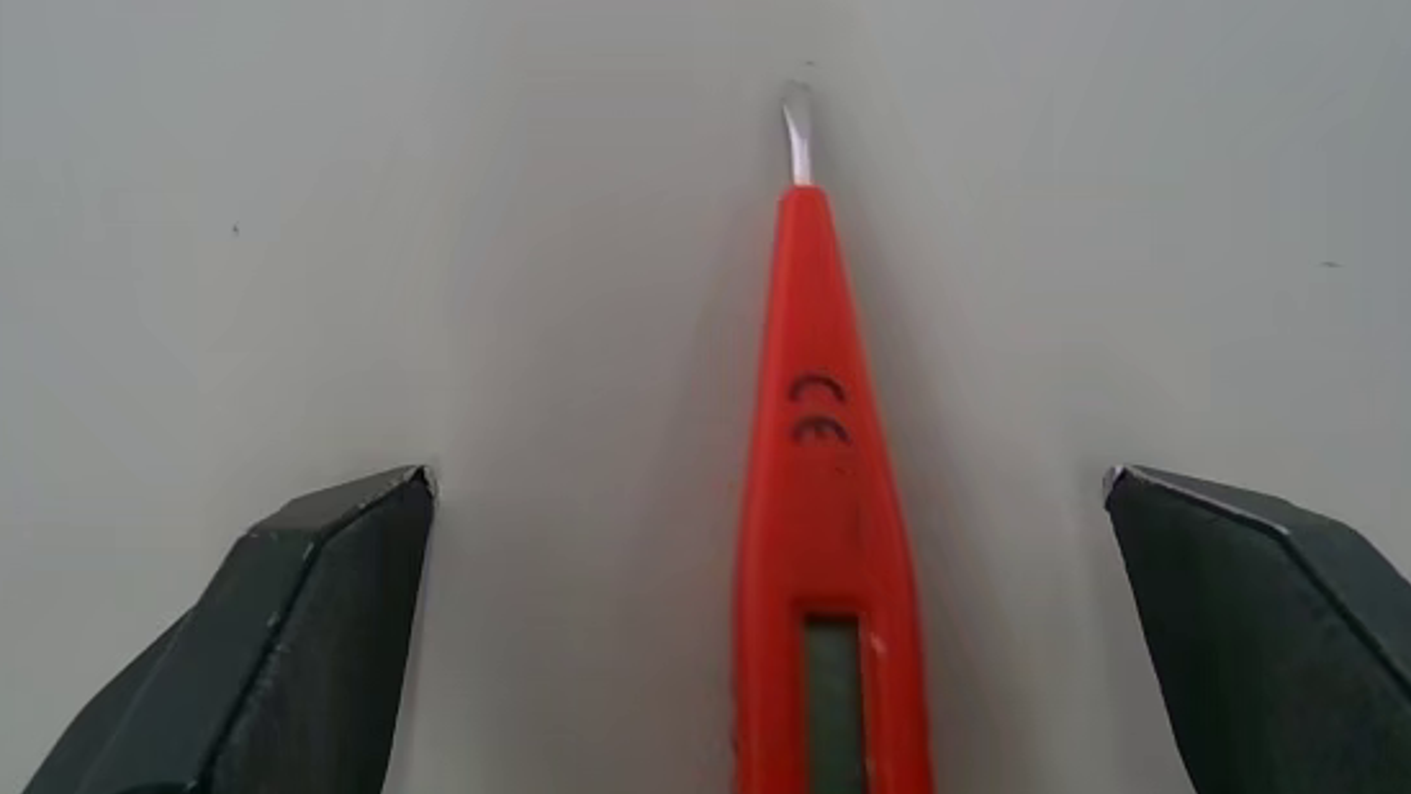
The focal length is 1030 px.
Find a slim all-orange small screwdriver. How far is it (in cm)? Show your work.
Position in the image: (823, 677)
Endpoints: (739, 561), (911, 559)
Apparent size = √((911 − 739)² + (561 − 559)²) = 172 px
Physical size ≈ 1.6 cm
Distance = focal length × physical size ÷ apparent size = 1030 × 1.6 ÷ 172 = 9.6 cm
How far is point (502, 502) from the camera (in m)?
0.108
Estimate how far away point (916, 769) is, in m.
0.088
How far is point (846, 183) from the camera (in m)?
0.125
